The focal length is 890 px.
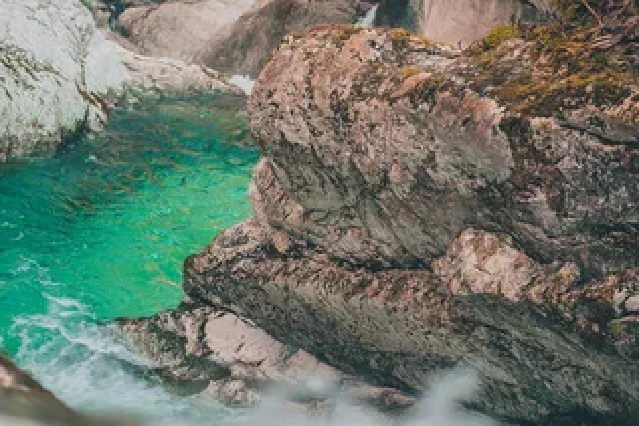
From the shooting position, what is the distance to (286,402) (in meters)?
9.69

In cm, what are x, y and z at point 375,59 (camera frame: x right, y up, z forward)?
(52, 147, 868)

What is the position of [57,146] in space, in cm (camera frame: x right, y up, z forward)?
(-552, 141, 1848)

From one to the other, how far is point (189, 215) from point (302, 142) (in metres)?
8.07

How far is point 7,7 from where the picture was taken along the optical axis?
732 inches

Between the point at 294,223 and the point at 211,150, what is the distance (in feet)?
34.3

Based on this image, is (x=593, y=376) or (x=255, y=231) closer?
(x=593, y=376)

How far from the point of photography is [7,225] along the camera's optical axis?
15174 mm

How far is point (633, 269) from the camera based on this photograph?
7.15 m

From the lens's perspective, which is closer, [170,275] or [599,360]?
[599,360]

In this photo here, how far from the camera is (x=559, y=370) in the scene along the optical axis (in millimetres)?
7834

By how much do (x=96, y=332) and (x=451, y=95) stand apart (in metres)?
6.18

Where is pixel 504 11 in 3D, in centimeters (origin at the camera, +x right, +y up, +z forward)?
(315, 346, 1580)

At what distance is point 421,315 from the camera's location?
854cm

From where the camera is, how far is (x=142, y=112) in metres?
21.6

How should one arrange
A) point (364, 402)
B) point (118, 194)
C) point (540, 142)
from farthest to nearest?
point (118, 194) > point (364, 402) > point (540, 142)

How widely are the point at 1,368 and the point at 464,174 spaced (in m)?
5.32

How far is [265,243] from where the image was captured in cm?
1009

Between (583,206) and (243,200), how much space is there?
1085 centimetres

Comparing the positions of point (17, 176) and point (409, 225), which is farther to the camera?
point (17, 176)

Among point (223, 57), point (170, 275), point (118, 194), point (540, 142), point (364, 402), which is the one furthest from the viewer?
point (223, 57)

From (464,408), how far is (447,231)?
1.80 meters

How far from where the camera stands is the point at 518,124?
7438 mm
